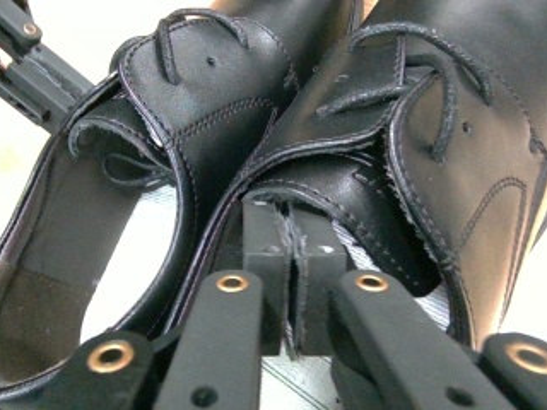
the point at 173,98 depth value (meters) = 0.125
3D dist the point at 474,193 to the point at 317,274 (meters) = 0.051
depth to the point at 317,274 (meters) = 0.078
